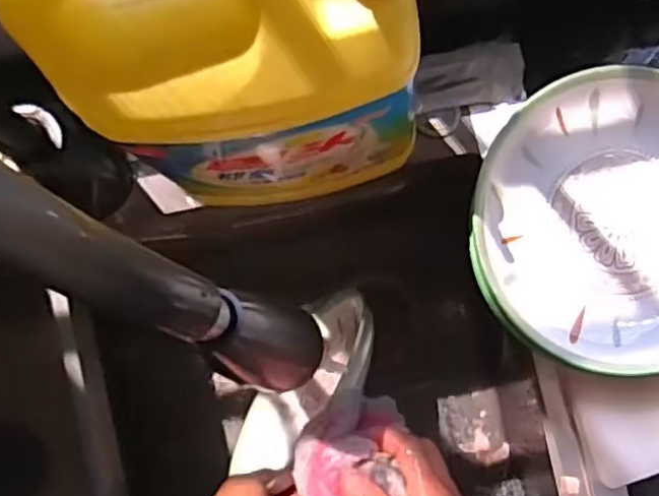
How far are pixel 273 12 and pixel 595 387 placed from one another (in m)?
0.364

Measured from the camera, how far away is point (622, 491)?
487 mm

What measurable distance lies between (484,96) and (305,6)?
271 millimetres

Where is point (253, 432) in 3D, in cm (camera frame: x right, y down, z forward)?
(-7.2, 18.0, 65.9)

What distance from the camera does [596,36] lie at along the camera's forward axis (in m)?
0.558

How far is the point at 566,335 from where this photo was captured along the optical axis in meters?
0.433

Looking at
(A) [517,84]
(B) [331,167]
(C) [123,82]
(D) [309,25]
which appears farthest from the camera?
(A) [517,84]

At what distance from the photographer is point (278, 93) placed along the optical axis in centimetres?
33.6

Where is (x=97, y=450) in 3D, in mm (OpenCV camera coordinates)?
(-182, 164, 565)

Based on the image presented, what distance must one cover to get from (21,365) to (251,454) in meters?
0.216

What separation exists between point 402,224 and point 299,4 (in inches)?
15.84

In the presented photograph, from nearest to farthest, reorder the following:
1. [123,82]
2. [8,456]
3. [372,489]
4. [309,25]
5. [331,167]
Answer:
1. [309,25]
2. [123,82]
3. [372,489]
4. [331,167]
5. [8,456]

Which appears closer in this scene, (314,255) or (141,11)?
(141,11)

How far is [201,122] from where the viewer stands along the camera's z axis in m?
0.364

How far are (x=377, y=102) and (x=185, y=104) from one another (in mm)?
102

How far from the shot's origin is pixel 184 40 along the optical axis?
34.8 centimetres

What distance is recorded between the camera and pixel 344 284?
71.4cm

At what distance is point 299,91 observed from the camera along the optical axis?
33.6cm

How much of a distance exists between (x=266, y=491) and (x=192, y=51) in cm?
31.7

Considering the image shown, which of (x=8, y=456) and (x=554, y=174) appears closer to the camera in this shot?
(x=554, y=174)

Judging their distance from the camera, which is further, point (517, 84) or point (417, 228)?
point (417, 228)

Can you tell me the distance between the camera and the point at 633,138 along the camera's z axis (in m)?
0.460

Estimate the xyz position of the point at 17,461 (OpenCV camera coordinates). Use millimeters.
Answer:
(-274, 194, 641)
